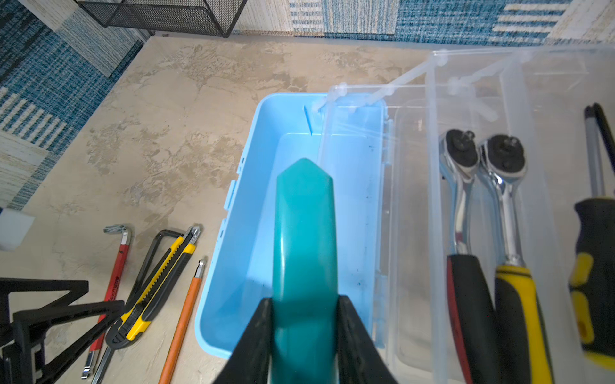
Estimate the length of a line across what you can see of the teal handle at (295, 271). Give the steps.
Real span ≈ 2.5 cm
Opposite edges: (273, 271), (337, 272)
Span in the image = sqrt((337 - 273)^2 + (272 - 271)^2) = 64 px
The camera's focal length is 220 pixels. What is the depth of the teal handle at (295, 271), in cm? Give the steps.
Depth = focal length * real span / span in the image = 220 * 2.5 / 64 = 8.6 cm
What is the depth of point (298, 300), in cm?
8.1
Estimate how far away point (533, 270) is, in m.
0.125
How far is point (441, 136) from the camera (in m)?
0.161
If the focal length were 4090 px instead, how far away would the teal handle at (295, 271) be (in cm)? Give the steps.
Depth = focal length * real span / span in the image = 4090 * 2.5 / 64 = 159.8 cm
